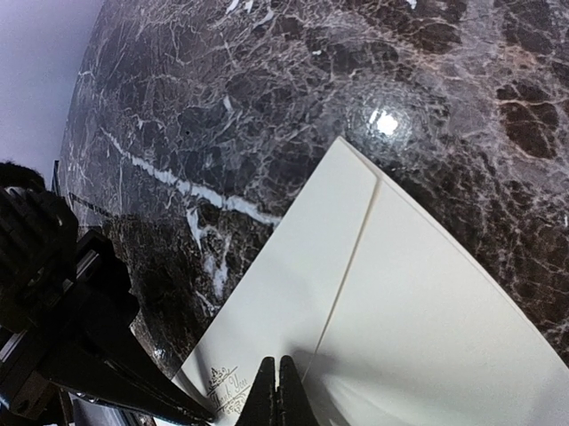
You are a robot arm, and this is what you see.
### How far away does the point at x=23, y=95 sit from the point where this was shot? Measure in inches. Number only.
14.7

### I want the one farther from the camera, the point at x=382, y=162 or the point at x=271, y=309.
point at x=271, y=309

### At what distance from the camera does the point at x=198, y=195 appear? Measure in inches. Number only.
5.2

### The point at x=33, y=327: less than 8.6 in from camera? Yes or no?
Yes.

